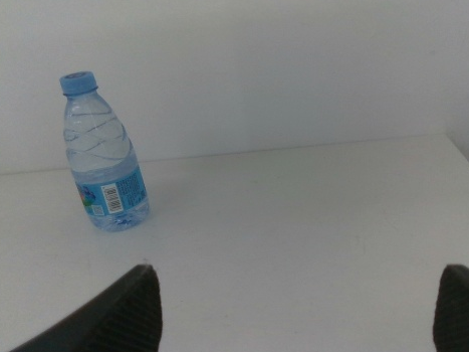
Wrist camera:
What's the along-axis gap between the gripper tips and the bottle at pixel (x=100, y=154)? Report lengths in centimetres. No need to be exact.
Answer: 34 centimetres
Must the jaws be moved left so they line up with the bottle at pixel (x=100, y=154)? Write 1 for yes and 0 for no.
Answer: 1
